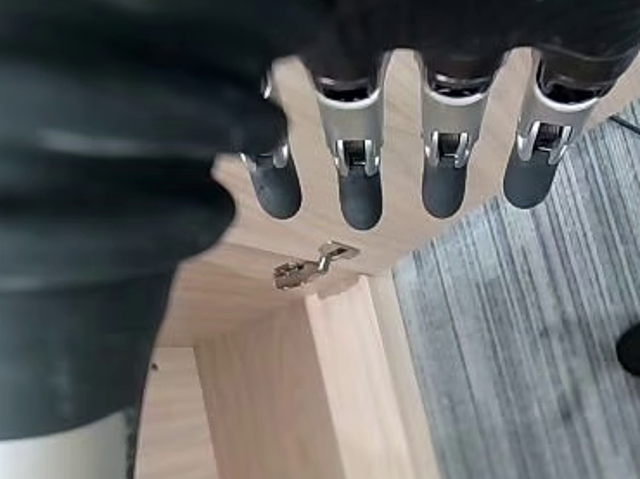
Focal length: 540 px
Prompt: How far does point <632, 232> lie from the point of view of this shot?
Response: The camera is separated from point <632, 232> by 58 cm.

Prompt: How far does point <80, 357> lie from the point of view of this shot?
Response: The camera is separated from point <80, 357> by 8 cm.

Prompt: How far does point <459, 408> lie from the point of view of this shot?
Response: The camera is separated from point <459, 408> by 66 cm.

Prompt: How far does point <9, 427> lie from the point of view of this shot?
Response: The camera is separated from point <9, 427> by 8 cm.

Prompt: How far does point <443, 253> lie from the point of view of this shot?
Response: The camera is separated from point <443, 253> by 70 cm.

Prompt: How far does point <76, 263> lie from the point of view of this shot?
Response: The camera is separated from point <76, 263> by 7 cm.

